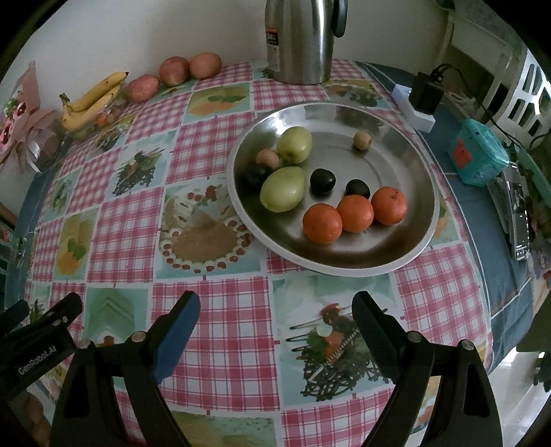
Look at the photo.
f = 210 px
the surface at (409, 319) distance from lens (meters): 0.16
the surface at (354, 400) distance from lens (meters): 0.13
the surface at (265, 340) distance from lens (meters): 0.16
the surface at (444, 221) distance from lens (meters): 0.20
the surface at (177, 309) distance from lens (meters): 0.09
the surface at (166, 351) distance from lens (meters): 0.07
